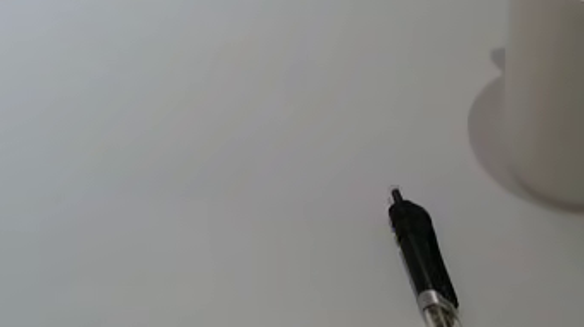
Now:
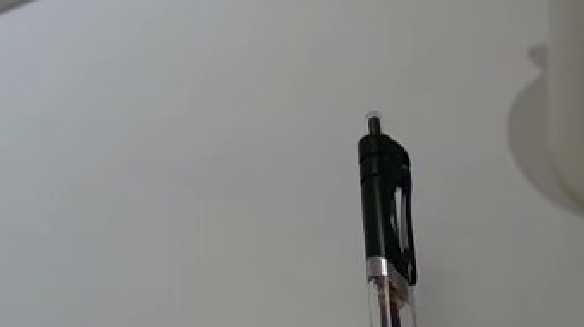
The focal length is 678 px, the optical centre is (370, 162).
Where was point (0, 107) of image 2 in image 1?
[1, 86]
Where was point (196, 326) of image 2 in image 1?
[186, 289]
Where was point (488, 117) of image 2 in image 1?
[453, 113]
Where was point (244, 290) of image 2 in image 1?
[230, 258]
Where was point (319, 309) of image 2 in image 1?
[297, 276]
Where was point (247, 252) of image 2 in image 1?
[233, 225]
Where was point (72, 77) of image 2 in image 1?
[70, 61]
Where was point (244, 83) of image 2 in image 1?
[232, 73]
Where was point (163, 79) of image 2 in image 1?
[156, 67]
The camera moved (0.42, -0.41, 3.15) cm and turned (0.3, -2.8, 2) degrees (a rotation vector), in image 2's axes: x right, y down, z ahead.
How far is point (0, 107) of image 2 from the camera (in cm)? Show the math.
Same point in image 1: (1, 86)
Lens distortion: small
With the camera's turn undone = (1, 86) rotated by (-0.3, 2.8, -2) degrees = (41, 103)
Shift in x = 41 − 0 = 41 px
Pixels from centre = 41 − 370 = -329 px
Depth = (focal length × move right − pixels from centre × move ahead) / shift = (678 × 0.42 − (-329) × 3.15) / 41 = (284.76 − (-1036.35)) / 41 = 1321.11 / 41 = 32.2 cm
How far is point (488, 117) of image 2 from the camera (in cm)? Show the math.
Same point in image 1: (453, 113)
Lens distortion: small
With the camera's turn undone = (453, 113) rotated by (-0.3, 2.8, -2) degrees = (485, 113)
Shift in y = 113 − 117 = -4 px, too small to triangulate
Depth ≈ 29.4 cm
